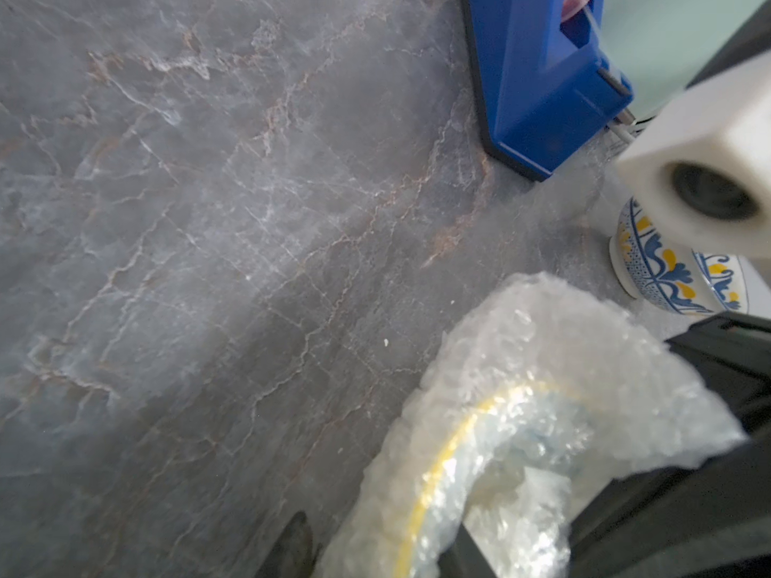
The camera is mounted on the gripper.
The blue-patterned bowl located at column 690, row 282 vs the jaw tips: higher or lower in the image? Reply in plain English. The blue-patterned bowl located at column 690, row 282 is higher in the image.
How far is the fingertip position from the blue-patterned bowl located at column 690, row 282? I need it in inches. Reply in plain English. Straight-line range from the fingertips to the blue-patterned bowl located at column 690, row 282: 10 in.
